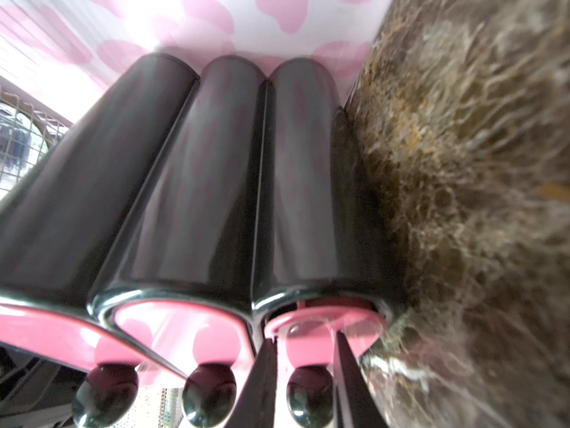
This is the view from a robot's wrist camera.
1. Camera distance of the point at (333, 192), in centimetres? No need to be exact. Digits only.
11
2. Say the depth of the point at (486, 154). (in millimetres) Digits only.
62
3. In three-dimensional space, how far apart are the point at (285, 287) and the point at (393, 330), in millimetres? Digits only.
63
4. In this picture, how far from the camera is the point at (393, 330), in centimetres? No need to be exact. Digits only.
11
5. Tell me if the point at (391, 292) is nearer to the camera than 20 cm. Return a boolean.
True
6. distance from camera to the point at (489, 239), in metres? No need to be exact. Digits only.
0.06
